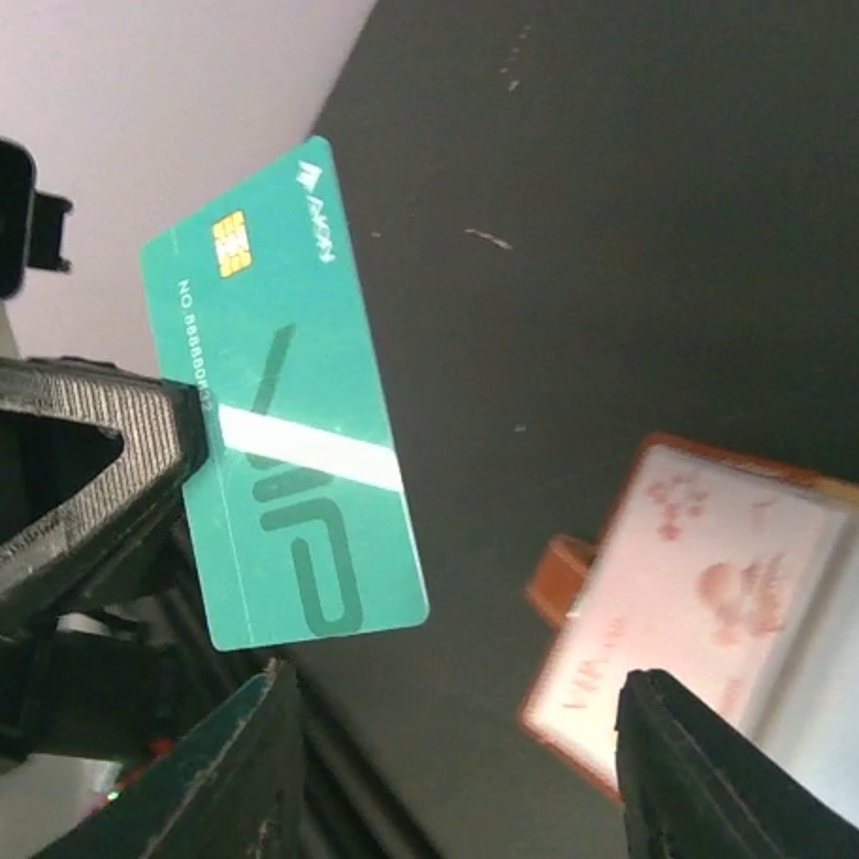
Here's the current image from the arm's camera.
Operator check: the holder at pixel (786, 624) left or right of TCP?
Answer:
Right for the holder at pixel (786, 624).
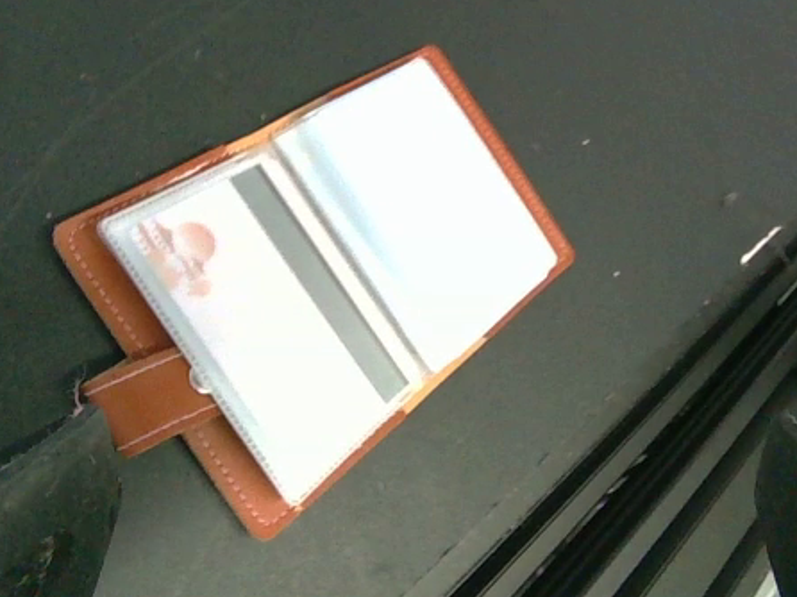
Operator check: the striped card at pixel (227, 326) left or right of TCP?
Answer:
Left for the striped card at pixel (227, 326).
